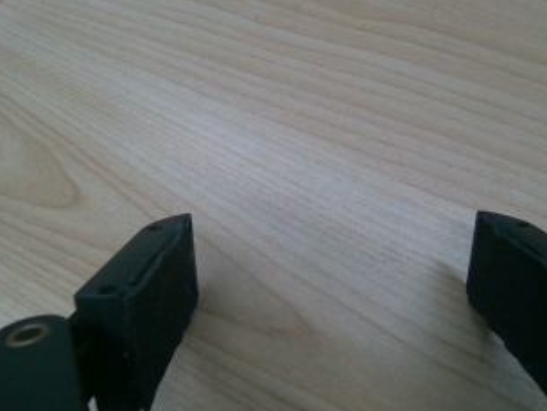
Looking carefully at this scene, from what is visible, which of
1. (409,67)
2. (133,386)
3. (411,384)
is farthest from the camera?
(409,67)

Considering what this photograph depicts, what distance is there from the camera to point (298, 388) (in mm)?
95

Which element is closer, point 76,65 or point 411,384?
point 411,384

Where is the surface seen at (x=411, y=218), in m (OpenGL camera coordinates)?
(0.042, -0.004, -0.116)

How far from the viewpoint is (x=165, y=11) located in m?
0.170

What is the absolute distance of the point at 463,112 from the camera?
13.5cm

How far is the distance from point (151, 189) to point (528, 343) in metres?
0.107

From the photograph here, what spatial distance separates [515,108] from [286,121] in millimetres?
83

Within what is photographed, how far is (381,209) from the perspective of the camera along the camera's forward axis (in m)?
0.118

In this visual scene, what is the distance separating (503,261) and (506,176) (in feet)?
0.194

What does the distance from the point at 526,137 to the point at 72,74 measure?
16.7cm

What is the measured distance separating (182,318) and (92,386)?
0.91 inches

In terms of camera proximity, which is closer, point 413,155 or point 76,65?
point 413,155

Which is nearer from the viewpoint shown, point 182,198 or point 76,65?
point 182,198

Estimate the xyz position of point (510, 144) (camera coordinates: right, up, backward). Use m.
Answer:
(0.081, 0.021, -0.127)

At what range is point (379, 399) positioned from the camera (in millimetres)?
93

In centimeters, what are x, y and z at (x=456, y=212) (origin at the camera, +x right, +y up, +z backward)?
(5.6, -0.2, -11.6)

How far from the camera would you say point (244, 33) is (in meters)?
0.161

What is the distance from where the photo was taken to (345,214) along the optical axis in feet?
0.385

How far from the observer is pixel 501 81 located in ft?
0.462

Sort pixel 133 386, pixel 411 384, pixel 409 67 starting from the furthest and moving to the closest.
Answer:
pixel 409 67, pixel 411 384, pixel 133 386

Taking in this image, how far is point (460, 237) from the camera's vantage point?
0.368 ft

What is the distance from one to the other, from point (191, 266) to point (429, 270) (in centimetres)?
6.6
